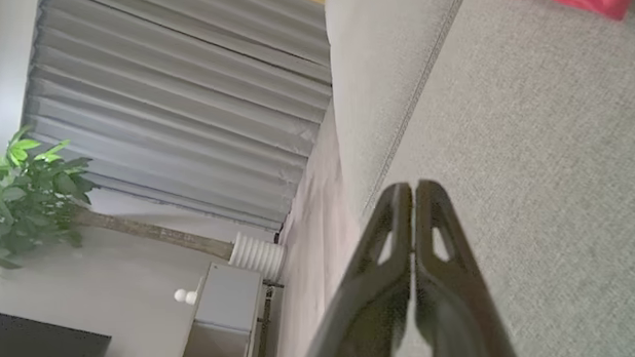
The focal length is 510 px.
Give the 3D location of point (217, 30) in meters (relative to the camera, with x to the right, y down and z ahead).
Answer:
(-0.691, -1.049, 3.709)

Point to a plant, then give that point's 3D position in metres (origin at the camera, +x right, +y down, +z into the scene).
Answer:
(23, 189), at (-1.692, 0.058, 3.275)

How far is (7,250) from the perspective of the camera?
330.7 centimetres

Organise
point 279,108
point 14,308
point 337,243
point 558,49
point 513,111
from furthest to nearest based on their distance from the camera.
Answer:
point 279,108 > point 14,308 > point 337,243 > point 513,111 > point 558,49

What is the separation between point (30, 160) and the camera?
136.04 inches

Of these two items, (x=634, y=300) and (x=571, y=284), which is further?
(x=571, y=284)

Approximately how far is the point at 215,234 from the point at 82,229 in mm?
861

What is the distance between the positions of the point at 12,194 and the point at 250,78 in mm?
1621

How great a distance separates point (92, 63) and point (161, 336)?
6.459 feet

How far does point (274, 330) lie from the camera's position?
3.19 metres

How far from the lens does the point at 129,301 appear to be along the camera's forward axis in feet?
10.92

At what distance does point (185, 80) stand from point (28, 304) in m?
1.72

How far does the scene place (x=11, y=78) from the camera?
3.81 m

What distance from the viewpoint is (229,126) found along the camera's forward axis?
4.03m

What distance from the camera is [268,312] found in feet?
11.69

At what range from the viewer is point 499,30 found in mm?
282

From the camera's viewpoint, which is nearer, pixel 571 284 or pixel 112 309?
pixel 571 284

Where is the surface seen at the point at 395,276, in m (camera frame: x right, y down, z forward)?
(0.012, 0.015, 0.077)
